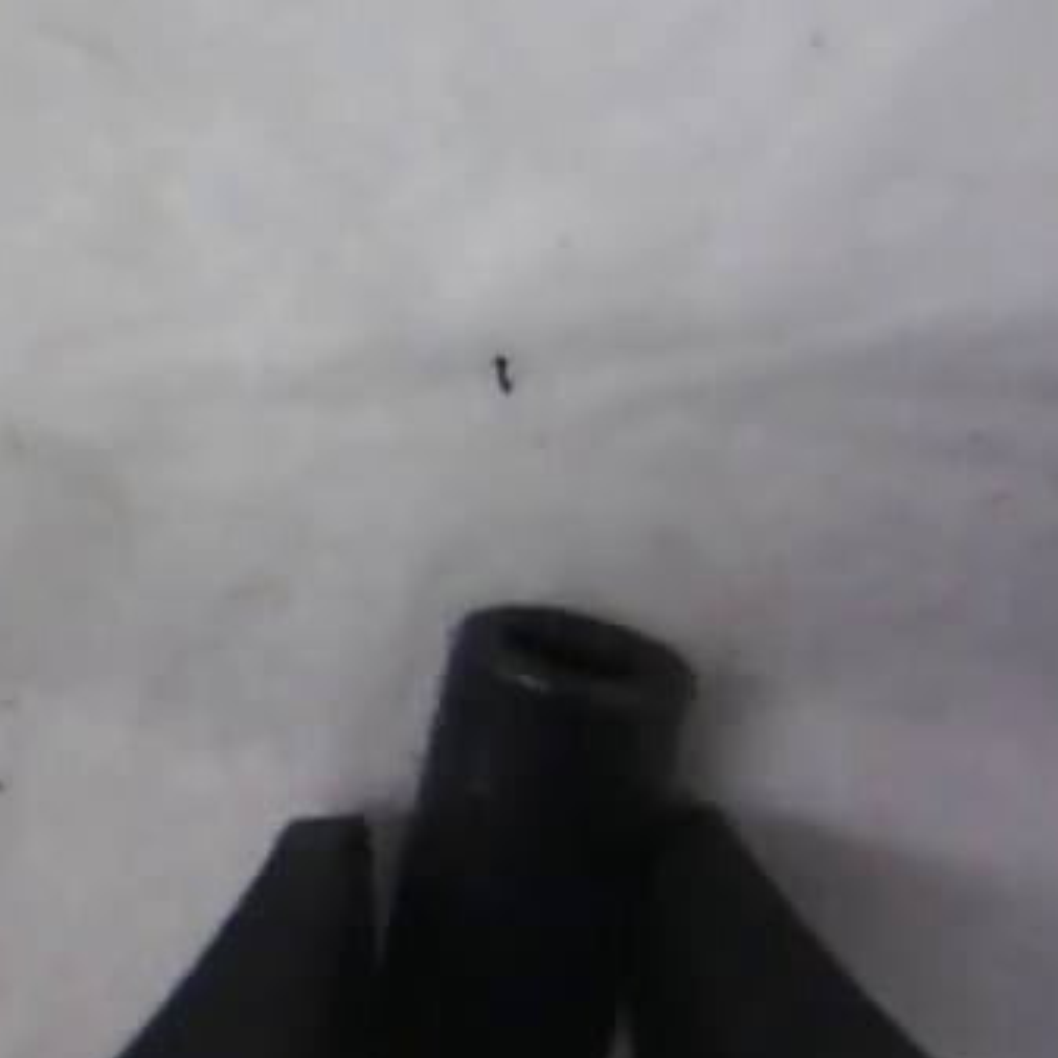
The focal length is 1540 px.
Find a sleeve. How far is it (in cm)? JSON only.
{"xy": [550, 714], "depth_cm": 10.4}
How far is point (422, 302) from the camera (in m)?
0.12
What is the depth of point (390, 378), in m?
0.12
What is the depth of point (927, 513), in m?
0.12
